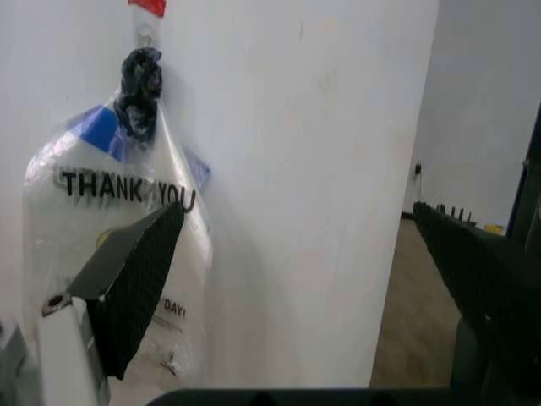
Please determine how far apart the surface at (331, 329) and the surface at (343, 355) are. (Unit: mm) Close to 59 millimeters.
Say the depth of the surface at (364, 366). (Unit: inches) It's 24.2 inches away.
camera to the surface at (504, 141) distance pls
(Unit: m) I'd estimate 2.636 meters.
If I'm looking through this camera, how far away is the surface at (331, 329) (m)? 0.588 meters.
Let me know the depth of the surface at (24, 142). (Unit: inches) About 18.3 inches from the camera.
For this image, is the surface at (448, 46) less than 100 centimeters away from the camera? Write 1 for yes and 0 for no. 0
